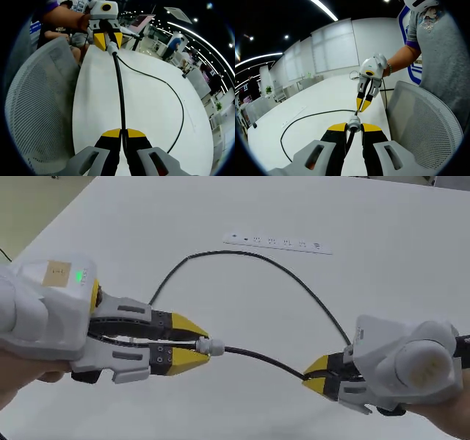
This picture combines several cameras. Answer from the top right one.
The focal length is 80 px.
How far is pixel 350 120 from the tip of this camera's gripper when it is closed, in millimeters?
16

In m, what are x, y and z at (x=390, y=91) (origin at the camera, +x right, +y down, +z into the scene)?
(1.106, 0.086, 2.178)

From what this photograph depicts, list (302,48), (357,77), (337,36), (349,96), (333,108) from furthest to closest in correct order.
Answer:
(302,48) > (337,36) > (357,77) > (349,96) > (333,108)

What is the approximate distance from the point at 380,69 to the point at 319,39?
9.635 ft

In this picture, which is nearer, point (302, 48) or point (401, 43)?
point (401, 43)

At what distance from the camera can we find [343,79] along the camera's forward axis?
4.700 ft

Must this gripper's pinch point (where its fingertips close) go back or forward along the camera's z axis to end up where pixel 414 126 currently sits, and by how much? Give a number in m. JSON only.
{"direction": "forward", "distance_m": 0.052}

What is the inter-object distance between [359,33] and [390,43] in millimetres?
968

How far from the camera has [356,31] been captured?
188.0cm

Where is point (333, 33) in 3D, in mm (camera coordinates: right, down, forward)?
(-654, -1826, 2038)

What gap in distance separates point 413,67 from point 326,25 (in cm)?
305.1

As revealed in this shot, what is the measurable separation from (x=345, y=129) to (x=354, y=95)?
1.810 feet

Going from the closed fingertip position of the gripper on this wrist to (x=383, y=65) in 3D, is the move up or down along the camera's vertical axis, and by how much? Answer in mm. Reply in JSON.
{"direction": "up", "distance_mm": 131}

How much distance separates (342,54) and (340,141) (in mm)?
2469

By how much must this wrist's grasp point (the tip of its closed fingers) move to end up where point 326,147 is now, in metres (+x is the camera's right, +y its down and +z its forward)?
(-0.026, -0.008, -0.066)

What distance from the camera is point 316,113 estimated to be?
0.45m

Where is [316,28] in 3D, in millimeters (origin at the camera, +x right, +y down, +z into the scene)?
(-1409, -2311, 2025)

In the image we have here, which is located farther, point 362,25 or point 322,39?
point 322,39

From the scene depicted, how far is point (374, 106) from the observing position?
438 millimetres

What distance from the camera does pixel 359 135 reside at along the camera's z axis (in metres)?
0.26

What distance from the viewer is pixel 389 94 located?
6.639 feet

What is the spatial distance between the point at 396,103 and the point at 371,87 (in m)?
0.15

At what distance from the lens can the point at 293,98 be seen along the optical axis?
2.679ft

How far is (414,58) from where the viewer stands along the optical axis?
29.6 centimetres

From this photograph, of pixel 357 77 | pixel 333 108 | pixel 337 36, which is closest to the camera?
pixel 333 108

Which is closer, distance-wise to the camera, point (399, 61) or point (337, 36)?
point (399, 61)

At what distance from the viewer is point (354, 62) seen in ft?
7.35
